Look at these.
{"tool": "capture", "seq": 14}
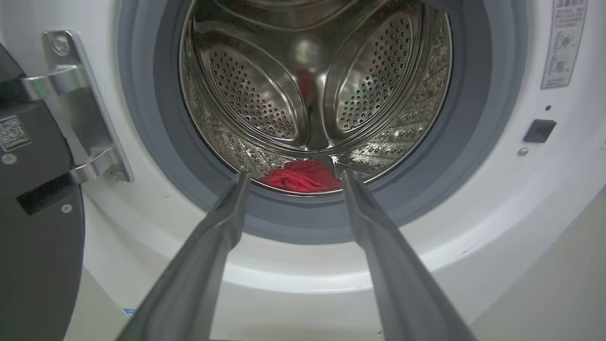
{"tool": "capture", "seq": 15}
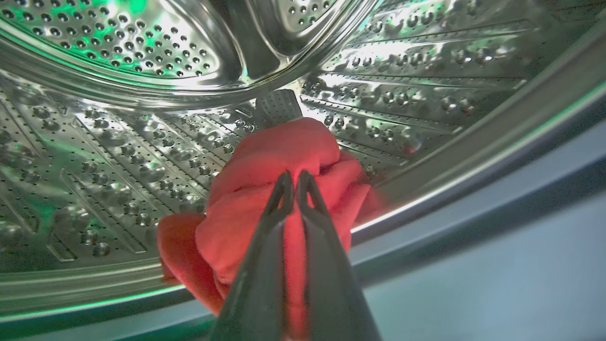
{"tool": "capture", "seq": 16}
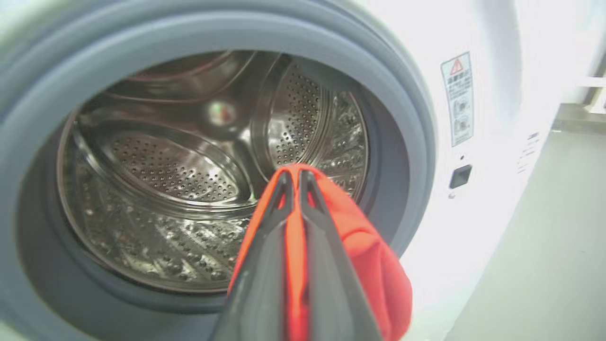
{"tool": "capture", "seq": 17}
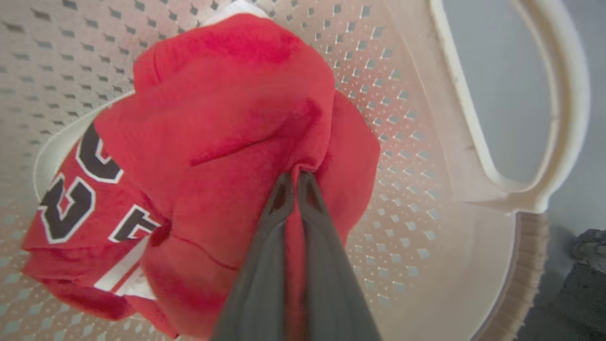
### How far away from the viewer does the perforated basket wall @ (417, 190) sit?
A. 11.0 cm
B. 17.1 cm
B. 17.1 cm

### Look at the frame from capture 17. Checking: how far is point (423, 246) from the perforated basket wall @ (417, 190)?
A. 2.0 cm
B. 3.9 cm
B. 3.9 cm

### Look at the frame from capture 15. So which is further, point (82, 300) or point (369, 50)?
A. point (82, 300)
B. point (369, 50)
B. point (369, 50)

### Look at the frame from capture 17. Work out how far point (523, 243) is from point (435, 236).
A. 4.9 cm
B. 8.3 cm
A. 4.9 cm

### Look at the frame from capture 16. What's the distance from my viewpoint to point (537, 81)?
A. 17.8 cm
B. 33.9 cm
A. 17.8 cm

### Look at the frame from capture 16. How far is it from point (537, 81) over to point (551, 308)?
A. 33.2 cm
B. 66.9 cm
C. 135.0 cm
B. 66.9 cm

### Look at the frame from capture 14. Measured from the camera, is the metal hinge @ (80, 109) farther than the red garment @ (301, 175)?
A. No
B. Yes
A. No

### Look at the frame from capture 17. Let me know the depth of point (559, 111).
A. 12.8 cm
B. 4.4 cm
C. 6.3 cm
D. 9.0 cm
D. 9.0 cm

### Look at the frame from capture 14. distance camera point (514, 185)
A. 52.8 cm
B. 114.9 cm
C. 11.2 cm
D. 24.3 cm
D. 24.3 cm

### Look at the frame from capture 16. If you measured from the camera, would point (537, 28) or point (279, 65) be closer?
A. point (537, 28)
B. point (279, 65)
A. point (537, 28)

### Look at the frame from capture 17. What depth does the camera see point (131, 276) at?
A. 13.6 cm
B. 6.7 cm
A. 13.6 cm

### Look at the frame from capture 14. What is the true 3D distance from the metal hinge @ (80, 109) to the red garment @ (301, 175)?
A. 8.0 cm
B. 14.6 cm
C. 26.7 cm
C. 26.7 cm

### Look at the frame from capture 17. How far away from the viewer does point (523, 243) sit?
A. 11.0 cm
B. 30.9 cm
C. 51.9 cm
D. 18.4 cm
A. 11.0 cm

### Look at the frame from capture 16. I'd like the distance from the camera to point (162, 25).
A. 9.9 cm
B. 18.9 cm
A. 9.9 cm

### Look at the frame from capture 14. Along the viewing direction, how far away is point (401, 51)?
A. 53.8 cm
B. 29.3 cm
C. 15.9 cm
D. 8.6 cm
A. 53.8 cm

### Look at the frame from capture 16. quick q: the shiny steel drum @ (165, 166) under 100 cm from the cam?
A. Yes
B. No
A. Yes

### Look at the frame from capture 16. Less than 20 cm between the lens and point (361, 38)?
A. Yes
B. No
A. Yes

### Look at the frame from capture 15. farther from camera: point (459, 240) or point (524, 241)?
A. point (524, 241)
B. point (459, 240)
B. point (459, 240)

